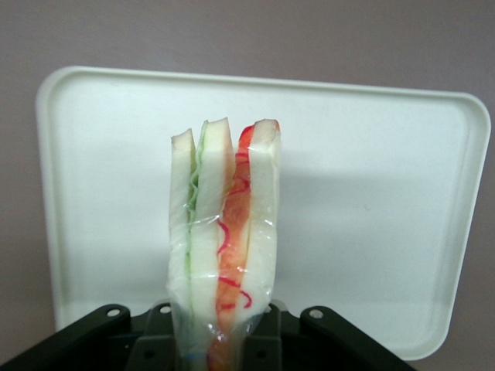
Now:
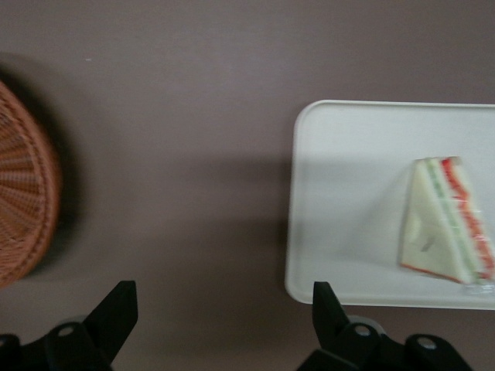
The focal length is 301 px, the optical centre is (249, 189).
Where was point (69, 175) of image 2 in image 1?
out of view
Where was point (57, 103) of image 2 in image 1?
out of view
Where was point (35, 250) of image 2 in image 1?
out of view
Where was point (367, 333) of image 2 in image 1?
on the gripper
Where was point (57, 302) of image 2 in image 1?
out of view
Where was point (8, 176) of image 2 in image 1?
out of view
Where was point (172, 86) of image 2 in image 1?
out of view
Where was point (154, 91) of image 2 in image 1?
out of view
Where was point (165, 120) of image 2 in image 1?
out of view
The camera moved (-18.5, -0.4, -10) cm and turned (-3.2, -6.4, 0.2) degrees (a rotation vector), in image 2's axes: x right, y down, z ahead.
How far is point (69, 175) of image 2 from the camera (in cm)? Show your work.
In image 1: out of view, so can't triangulate
Depth: about 37.9 cm
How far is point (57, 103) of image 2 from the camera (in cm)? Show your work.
In image 1: out of view, so can't triangulate
Depth: about 35.7 cm
